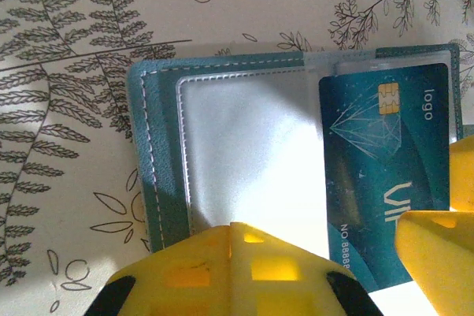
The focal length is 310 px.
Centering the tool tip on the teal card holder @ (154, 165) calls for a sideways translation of 2 cm to the left.
